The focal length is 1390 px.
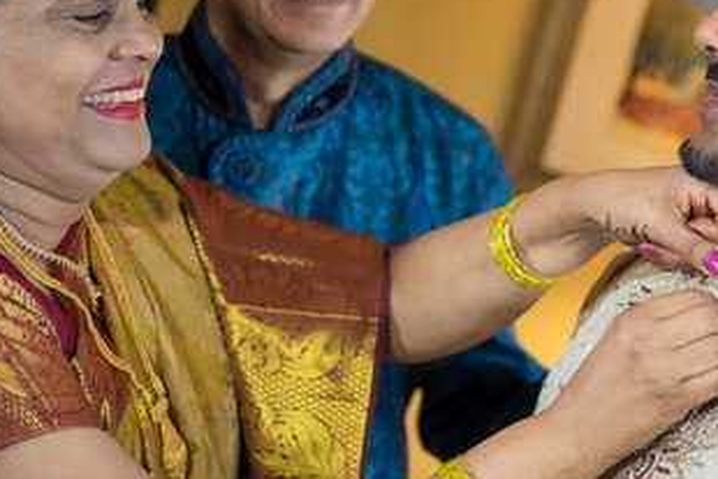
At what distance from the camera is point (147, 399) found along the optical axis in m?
1.74

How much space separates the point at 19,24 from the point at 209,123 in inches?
32.5

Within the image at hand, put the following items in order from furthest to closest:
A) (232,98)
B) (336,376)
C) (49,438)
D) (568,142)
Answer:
1. (568,142)
2. (232,98)
3. (336,376)
4. (49,438)

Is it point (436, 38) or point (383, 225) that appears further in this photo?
point (436, 38)

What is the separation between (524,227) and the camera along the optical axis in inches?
73.6

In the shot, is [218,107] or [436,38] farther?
[436,38]

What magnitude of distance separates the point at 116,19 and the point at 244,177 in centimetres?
71

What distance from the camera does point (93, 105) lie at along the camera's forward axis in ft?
5.48

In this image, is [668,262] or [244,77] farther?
[244,77]

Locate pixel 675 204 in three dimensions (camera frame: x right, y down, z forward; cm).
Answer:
(38, -4, 167)

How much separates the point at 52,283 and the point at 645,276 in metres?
0.73

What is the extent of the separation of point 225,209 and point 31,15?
45 centimetres

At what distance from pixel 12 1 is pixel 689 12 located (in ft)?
7.72

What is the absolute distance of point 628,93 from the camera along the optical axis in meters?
3.64

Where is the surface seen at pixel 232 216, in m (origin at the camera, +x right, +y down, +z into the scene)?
(-0.18, -0.03, 1.96)

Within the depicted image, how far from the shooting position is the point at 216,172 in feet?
7.82

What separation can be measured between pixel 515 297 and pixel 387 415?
1.67 feet

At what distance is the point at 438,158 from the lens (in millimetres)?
2469

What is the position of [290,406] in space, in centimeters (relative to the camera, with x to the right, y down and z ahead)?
(-9, 22, 183)

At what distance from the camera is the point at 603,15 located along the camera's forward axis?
3.59m

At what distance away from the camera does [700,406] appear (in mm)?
1463

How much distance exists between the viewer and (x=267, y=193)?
2.39 meters

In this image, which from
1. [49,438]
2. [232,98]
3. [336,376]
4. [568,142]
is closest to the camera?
[49,438]
